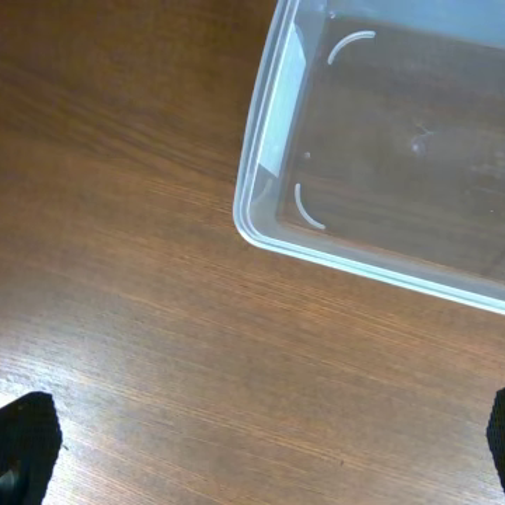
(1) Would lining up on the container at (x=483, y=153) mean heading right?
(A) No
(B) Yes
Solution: B
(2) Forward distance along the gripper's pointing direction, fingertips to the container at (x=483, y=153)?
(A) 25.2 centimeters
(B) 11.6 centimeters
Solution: A
